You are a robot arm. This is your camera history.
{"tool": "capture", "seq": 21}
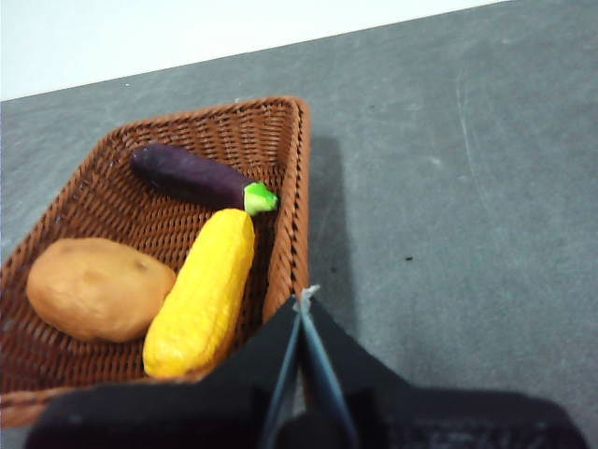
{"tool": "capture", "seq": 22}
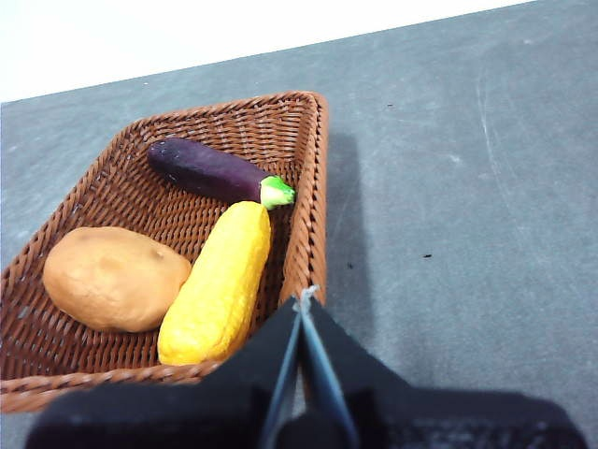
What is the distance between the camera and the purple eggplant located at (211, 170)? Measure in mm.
337 millimetres.
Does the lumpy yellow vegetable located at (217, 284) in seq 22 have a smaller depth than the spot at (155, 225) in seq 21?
Yes.
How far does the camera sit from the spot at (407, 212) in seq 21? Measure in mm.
326 millimetres.
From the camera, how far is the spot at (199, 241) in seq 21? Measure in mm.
269 millimetres.
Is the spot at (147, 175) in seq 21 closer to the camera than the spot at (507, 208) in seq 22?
No.
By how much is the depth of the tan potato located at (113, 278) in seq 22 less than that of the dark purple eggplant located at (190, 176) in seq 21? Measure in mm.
111 millimetres.
